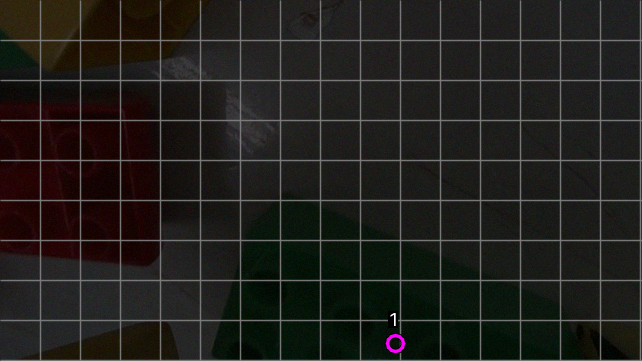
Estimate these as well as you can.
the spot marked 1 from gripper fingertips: 0.3 inches
